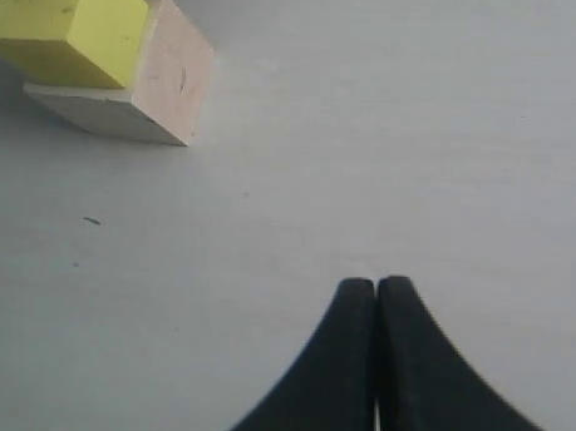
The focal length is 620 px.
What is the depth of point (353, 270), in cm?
40.0
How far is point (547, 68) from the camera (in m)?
0.42
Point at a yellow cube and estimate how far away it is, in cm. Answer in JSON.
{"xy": [62, 14], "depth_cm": 33.7}
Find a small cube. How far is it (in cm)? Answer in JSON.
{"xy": [157, 110], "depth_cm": 41.0}
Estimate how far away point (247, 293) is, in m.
0.41
